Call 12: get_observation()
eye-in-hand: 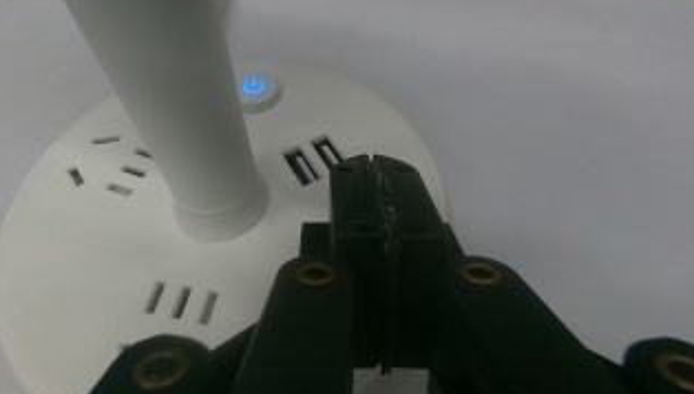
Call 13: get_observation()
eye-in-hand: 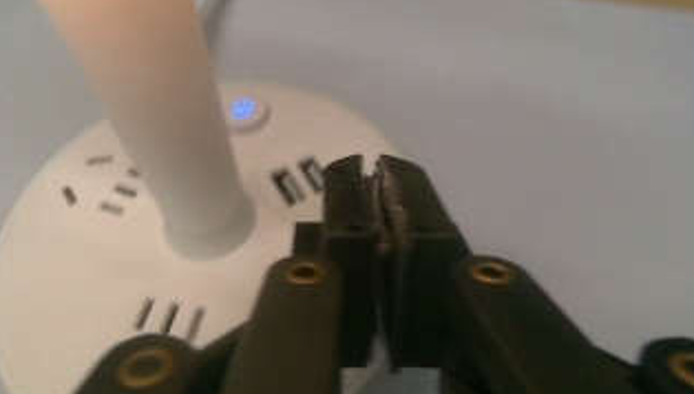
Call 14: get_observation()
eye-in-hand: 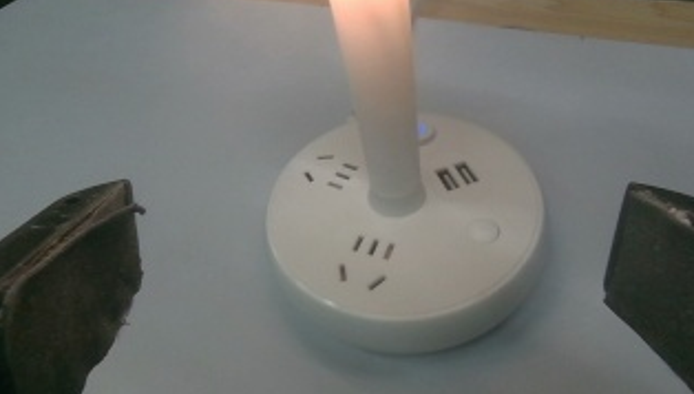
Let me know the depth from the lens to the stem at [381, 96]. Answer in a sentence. The z-distance from the camera to the stem at [381, 96] is 15.6 cm.
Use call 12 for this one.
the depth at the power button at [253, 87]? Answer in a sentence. The scene depth at the power button at [253, 87] is 14.2 cm.
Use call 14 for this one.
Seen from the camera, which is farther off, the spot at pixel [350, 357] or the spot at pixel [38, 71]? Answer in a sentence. From the camera's viewpoint, the farther of the spot at pixel [350, 357] and the spot at pixel [38, 71] is the spot at pixel [38, 71].
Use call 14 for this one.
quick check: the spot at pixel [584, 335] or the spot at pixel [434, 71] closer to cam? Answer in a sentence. Comparing how far the spot at pixel [584, 335] and the spot at pixel [434, 71] are from the camera, the nearer is the spot at pixel [584, 335].
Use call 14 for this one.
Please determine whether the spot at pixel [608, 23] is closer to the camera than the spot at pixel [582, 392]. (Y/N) N
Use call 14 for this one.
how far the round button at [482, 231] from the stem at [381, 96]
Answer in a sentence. Going straight from the round button at [482, 231] to the stem at [381, 96] covers 6.8 cm.
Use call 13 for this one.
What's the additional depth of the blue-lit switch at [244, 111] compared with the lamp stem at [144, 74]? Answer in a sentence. The offset in depth of the blue-lit switch at [244, 111] relative to the lamp stem at [144, 74] is 7.1 cm.
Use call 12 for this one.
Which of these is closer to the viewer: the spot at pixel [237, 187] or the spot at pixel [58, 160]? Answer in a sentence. Checking the spot at pixel [237, 187] against the spot at pixel [58, 160], the one with less depth is the spot at pixel [237, 187].
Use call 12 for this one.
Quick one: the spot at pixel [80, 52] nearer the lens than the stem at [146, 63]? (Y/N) N
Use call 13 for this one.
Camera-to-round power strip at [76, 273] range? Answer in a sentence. Looking through the camera, the round power strip at [76, 273] is about 11.7 cm away.
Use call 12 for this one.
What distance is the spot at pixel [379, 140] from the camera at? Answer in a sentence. From where the picture was taken, the spot at pixel [379, 140] is about 13.5 cm away.
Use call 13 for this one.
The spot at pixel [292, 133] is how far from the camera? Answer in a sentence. The depth of the spot at pixel [292, 133] is 14.5 cm.
